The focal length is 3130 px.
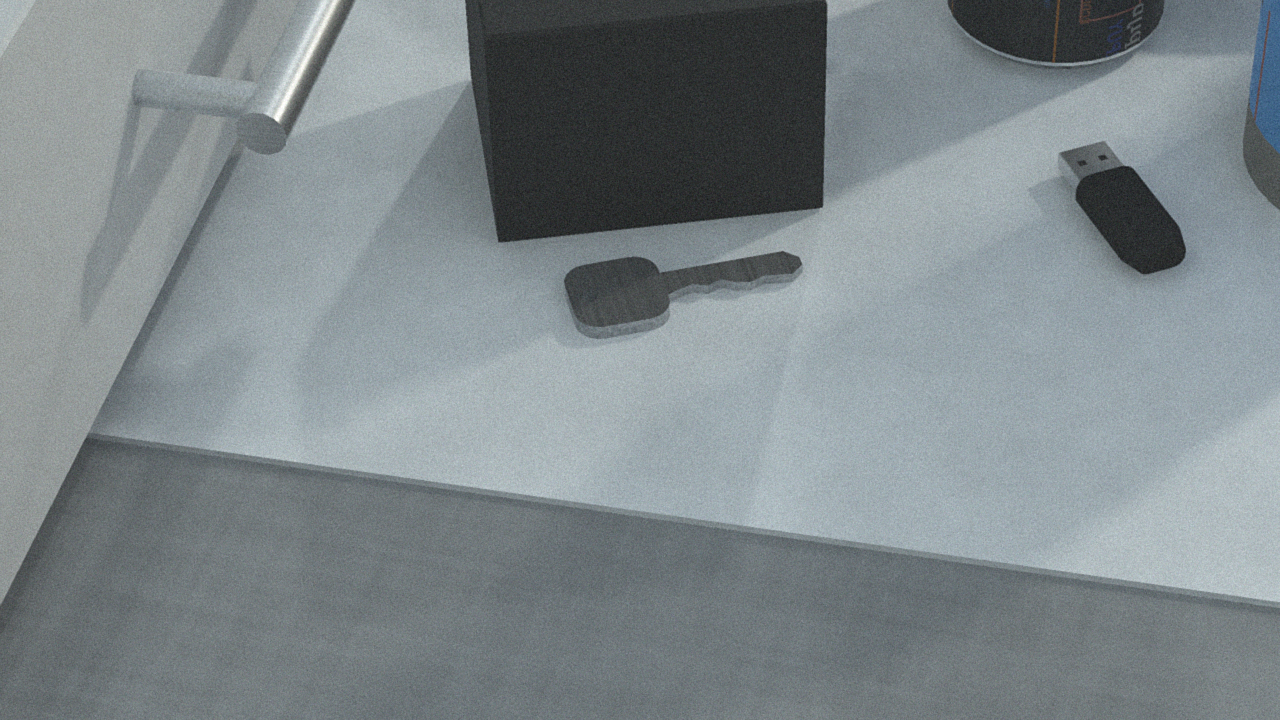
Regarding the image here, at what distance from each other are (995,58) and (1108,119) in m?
0.035

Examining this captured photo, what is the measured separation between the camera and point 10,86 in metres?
0.587

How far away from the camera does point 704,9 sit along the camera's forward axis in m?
0.680

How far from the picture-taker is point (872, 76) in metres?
0.757

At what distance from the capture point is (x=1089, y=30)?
29.34 inches

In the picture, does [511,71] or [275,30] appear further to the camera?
[275,30]

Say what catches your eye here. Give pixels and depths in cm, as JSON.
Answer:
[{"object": "plug", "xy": [1123, 208], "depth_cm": 70.5}, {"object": "key", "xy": [650, 292], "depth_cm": 69.6}]

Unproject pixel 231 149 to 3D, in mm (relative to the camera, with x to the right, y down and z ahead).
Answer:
(-94, -48, 721)

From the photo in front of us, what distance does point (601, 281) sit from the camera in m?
0.699

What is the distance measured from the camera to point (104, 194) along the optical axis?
2.110 ft

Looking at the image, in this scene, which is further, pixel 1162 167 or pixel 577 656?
pixel 1162 167

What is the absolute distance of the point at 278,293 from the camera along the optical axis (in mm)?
704

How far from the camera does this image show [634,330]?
0.690m

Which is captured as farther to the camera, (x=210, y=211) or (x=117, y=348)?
(x=210, y=211)

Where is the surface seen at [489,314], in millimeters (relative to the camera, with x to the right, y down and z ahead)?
(-33, -10, 697)

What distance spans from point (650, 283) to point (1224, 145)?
14.4 centimetres

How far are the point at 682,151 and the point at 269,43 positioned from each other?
107mm

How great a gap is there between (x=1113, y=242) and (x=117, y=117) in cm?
22.3
